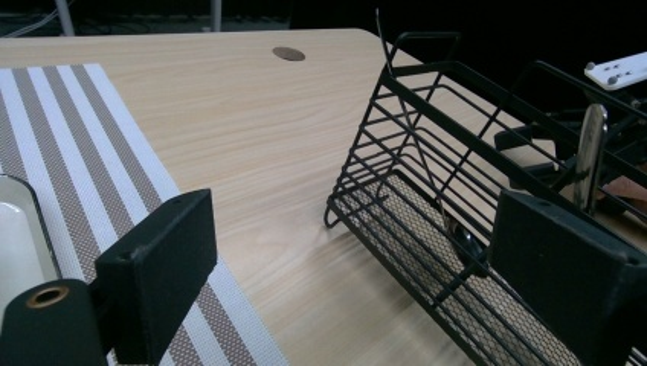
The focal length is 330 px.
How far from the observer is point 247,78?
0.405 m

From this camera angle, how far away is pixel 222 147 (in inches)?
11.81

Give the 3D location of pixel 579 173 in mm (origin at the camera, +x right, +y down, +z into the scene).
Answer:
(91, -4, 117)

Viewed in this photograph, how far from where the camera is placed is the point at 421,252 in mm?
259

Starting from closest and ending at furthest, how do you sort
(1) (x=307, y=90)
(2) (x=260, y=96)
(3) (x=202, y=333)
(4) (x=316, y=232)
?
(3) (x=202, y=333), (4) (x=316, y=232), (2) (x=260, y=96), (1) (x=307, y=90)

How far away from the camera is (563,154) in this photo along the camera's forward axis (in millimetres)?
339

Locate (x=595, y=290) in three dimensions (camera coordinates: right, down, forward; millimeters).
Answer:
(53, 21, 64)

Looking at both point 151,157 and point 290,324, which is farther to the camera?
point 151,157

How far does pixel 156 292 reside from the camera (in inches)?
2.58

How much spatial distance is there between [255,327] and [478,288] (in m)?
0.161

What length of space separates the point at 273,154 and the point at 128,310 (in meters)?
0.253

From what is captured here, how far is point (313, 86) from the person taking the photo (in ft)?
1.415

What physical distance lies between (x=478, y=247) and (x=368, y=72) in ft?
1.161

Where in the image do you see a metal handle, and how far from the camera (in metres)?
(589, 148), 0.109 metres

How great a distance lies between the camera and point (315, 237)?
249mm

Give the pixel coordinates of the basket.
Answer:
(428, 174)

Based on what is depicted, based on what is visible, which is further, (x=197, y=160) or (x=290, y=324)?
(x=197, y=160)

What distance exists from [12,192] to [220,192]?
125mm

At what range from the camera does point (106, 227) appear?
213 millimetres
